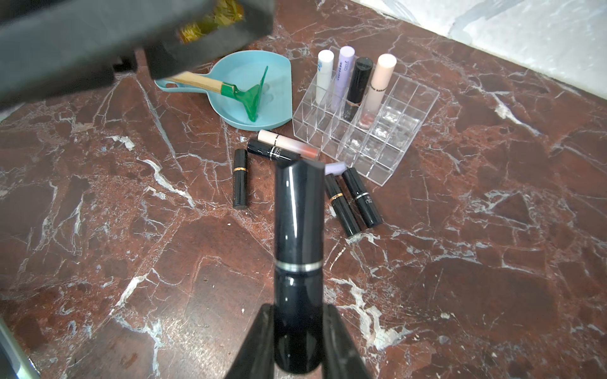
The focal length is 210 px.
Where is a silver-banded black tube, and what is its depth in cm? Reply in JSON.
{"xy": [300, 175], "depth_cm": 7.8}
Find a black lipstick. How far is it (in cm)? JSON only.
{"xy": [361, 196], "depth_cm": 26.5}
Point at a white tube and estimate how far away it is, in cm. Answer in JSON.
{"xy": [325, 56], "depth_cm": 25.5}
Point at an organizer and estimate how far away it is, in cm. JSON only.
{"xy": [371, 149], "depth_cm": 30.0}
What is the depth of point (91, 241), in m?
0.283
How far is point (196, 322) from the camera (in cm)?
24.3
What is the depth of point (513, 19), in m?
0.347
